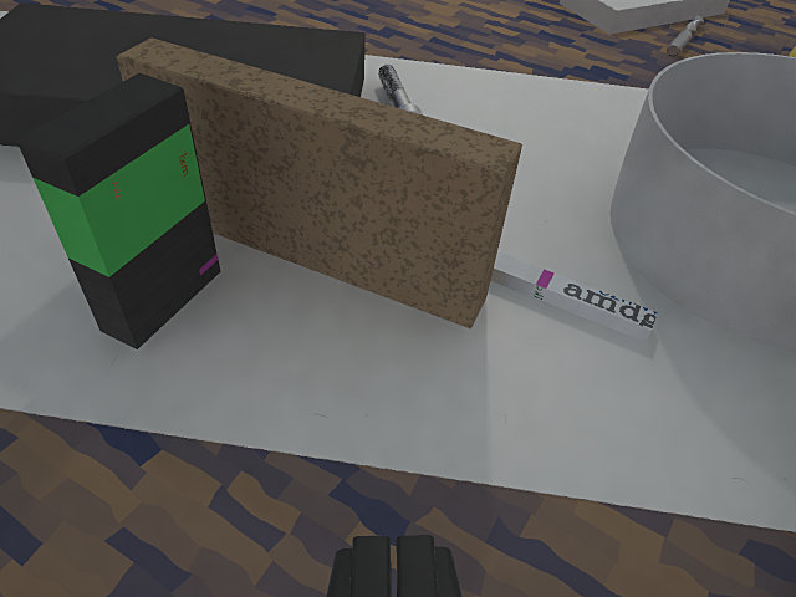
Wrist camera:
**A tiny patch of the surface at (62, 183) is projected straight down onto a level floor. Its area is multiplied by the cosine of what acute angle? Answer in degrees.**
90 degrees

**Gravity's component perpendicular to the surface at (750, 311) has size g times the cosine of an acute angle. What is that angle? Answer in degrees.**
86 degrees

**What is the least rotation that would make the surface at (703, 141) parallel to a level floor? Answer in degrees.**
86 degrees

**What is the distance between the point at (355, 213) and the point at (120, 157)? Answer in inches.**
3.6 in

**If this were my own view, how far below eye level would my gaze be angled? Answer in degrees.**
46 degrees

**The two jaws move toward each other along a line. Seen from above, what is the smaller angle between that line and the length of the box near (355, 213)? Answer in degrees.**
25 degrees

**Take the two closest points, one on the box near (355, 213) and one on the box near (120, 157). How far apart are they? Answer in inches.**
0.8 in

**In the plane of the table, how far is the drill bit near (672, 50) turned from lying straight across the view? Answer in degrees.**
56 degrees

